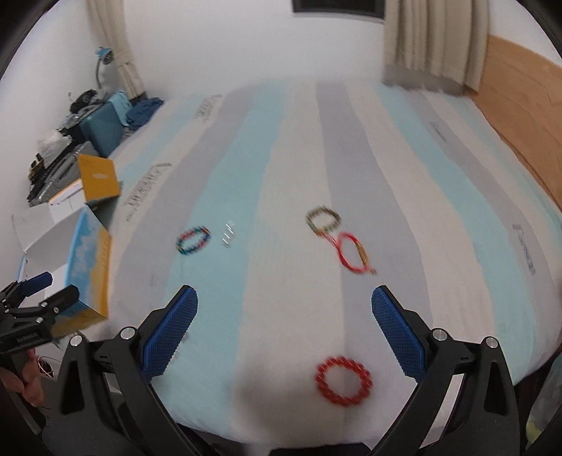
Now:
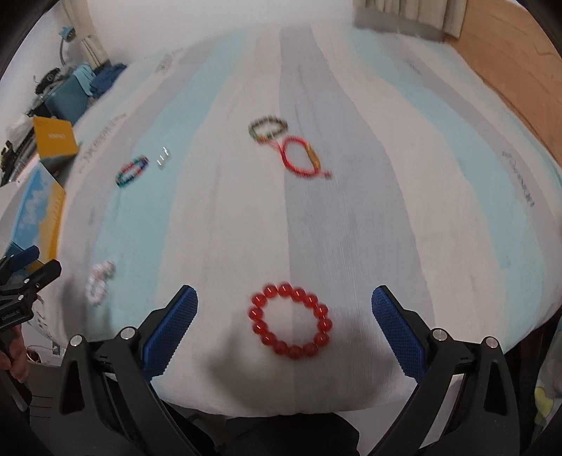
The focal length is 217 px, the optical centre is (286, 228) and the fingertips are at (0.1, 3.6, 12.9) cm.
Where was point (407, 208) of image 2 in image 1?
[430, 295]
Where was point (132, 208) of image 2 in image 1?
[200, 281]
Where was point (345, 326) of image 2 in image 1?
[381, 383]
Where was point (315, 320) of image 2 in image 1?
[360, 380]
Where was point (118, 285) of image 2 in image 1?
[193, 350]
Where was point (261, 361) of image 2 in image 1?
[321, 408]
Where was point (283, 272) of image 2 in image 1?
[341, 350]
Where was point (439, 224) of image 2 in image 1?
[452, 304]
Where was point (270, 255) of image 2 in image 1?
[331, 337]
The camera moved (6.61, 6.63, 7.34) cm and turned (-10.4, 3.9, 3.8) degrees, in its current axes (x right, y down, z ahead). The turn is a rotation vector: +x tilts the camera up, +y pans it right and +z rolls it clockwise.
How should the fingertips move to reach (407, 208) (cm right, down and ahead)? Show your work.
Match in image 1: (430, 295)
Lens distortion: too large to triangulate
Estimated depth ≈ 23.4 cm
Right of the camera ≈ 14.8 cm
Down from the camera ≈ -2.5 cm
Offset = (right, down, depth) − fingertips = (14.8, -2.5, 23.4) − (0.1, 3.6, 12.9) = (14.7, -6.1, 10.5) cm
Between the fingers? no
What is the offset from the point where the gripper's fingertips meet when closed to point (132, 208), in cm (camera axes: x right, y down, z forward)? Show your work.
Match in image 1: (200, 281)
Lens distortion: too large to triangulate
Estimated depth ≈ 25.7 cm
Right of the camera ≈ -22.6 cm
Down from the camera ≈ -3.0 cm
Offset = (right, down, depth) − fingertips = (-22.6, -3.0, 25.7) − (0.1, 3.6, 12.9) = (-22.7, -6.6, 12.8) cm
Between the fingers? no
